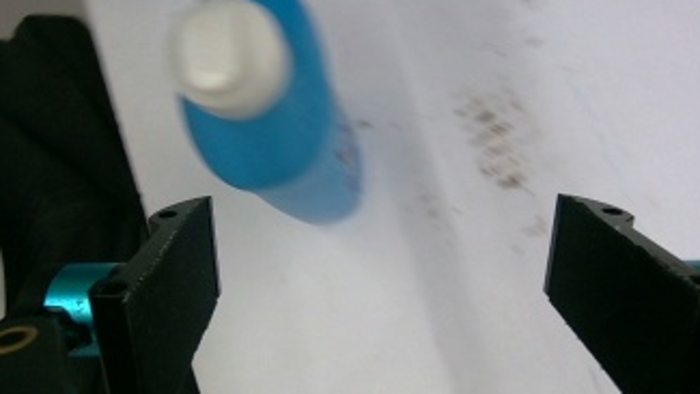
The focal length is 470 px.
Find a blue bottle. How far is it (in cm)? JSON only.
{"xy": [268, 125], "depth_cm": 14.6}
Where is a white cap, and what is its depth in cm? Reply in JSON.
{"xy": [231, 50], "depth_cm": 12.4}
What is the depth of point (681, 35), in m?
0.30
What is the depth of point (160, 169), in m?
0.33
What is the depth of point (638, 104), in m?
0.30
